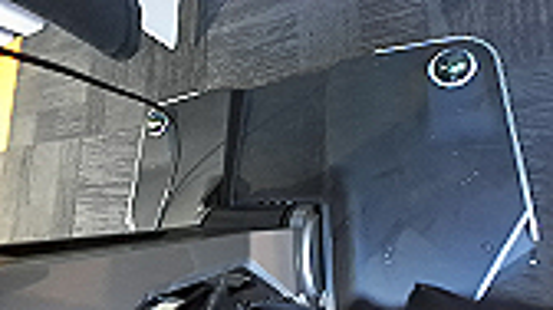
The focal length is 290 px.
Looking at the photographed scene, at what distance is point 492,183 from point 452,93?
0.125 metres

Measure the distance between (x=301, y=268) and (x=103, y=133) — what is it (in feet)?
3.466

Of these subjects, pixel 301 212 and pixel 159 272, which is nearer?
pixel 159 272

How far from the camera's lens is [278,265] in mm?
293

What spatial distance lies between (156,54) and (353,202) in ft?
3.070

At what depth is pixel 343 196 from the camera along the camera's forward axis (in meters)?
0.408

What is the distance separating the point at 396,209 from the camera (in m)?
0.377

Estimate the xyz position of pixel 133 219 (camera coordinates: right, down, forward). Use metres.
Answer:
(-0.274, 0.125, 0.581)

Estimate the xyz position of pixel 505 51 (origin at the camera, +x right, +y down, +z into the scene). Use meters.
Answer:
(0.493, -0.222, 0.594)

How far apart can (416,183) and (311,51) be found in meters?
0.529

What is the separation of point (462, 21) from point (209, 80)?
68.8cm

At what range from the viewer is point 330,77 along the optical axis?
473mm

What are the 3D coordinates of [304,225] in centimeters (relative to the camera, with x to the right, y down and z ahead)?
(4.3, 8.1, 34.3)

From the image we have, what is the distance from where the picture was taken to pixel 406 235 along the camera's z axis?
36.4cm

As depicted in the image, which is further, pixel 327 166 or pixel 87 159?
pixel 87 159

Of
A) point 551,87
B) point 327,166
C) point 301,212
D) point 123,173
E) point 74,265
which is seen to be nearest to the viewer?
point 74,265

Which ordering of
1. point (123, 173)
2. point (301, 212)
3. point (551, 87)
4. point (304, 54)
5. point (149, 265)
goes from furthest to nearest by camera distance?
1. point (123, 173)
2. point (304, 54)
3. point (551, 87)
4. point (301, 212)
5. point (149, 265)

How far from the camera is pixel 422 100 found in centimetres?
39.9

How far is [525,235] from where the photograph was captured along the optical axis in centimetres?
32.1

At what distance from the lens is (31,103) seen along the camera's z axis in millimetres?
1357

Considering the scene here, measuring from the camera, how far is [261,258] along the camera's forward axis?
10.80 inches

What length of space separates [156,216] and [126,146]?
592 mm

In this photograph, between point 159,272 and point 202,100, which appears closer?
point 159,272
